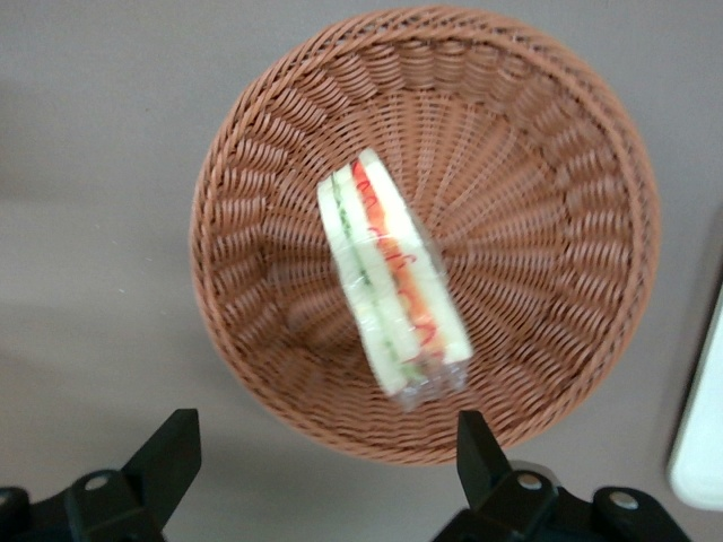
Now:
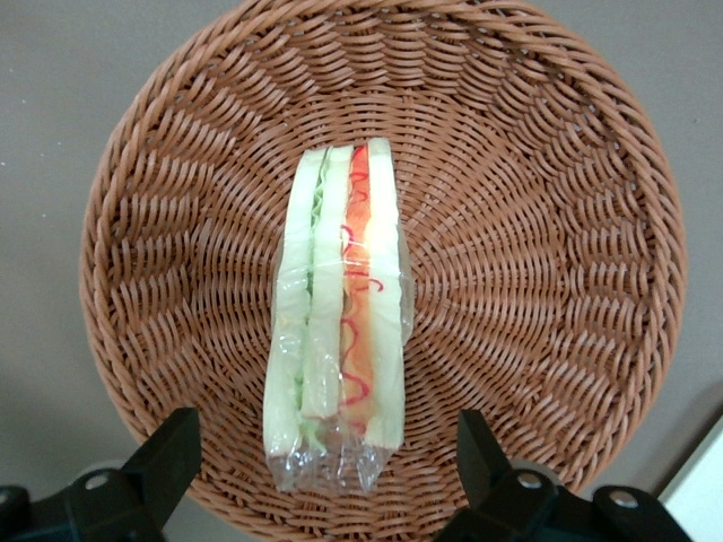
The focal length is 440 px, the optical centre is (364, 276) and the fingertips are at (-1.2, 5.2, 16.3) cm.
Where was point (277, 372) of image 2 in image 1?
[371, 344]
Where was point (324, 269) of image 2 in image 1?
[371, 263]
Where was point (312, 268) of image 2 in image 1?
[362, 266]
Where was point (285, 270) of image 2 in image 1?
[346, 276]
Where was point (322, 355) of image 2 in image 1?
[395, 320]
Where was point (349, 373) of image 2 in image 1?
[418, 324]
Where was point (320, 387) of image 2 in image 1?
[403, 341]
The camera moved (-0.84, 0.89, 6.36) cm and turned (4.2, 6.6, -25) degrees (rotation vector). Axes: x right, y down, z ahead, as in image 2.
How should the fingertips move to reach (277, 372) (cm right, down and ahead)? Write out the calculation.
In image 1: (371, 344)
Lens distortion: small
Without the rotation = (371, 344) rotated by (-4.2, -6.6, 25) degrees = (284, 363)
Shift in y = 363 - 372 = -9 px, too small to triangulate
Depth by eye: about 15.3 cm
Right of the camera = (x - centre x) * depth / focal length = (277 - 364) * 15.3 / 440 = -3.0 cm
Down from the camera = (y - centre y) * depth / focal length = (372 - 276) * 15.3 / 440 = 3.3 cm
From the fingertips = (right, down, depth) - fingertips = (-3.0, 3.3, 15.3) - (-1.2, 5.2, 16.3) = (-1.8, -1.9, -1.0) cm
Would closing now pinch that exact spot? no
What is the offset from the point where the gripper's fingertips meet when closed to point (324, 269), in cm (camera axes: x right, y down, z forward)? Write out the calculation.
In image 1: (371, 263)
Lens distortion: small
Without the rotation = (371, 263) rotated by (-4.2, -6.6, 25) degrees = (320, 288)
Shift in y = 288 - 269 = 19 px
Pixels from centre = 288 - 276 = 12 px
Depth = (focal length * move down - pixels from centre * move ahead) / shift = (440 * 0.89 - 12 * 6.36) / 19 = (391.6 - 76.32) / 19 = 315.28 / 19 = 16.6 cm
Right of the camera = (x - centre x) * depth / focal length = (324 - 364) * 16.6 / 440 = -1.5 cm
Down from the camera = (y - centre y) * depth / focal length = (269 - 276) * 16.6 / 440 = -0.3 cm
From the fingertips = (right, down, depth) - fingertips = (-1.5, -0.3, 16.6) - (-1.2, 5.2, 16.3) = (-0.3, -5.5, 0.3) cm
Would closing now pinch that exact spot? no
